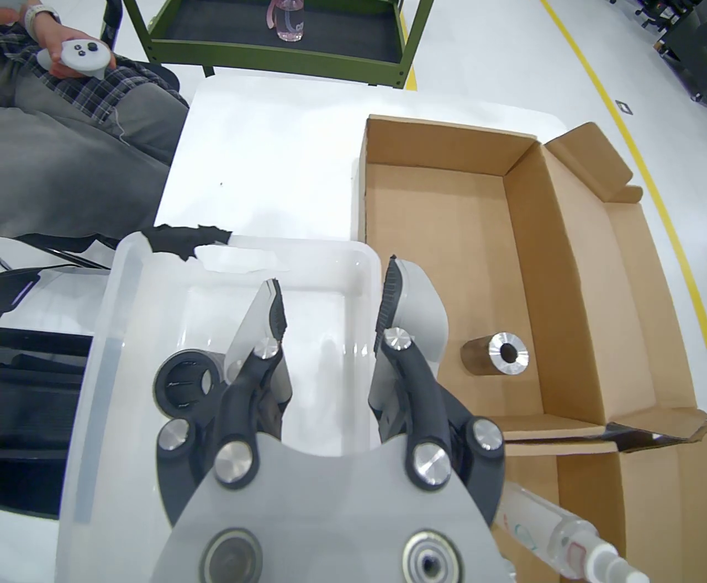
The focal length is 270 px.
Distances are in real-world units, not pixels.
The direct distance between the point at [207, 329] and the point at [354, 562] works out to 27.1 cm.
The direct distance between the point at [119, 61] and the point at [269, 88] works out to 30.8 cm.
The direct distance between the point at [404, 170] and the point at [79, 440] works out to 40.2 cm.
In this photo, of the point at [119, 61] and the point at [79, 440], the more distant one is the point at [119, 61].
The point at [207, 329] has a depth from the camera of 27.2 cm.
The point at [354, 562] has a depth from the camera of 4.3 cm.
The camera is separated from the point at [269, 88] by 38.3 cm.
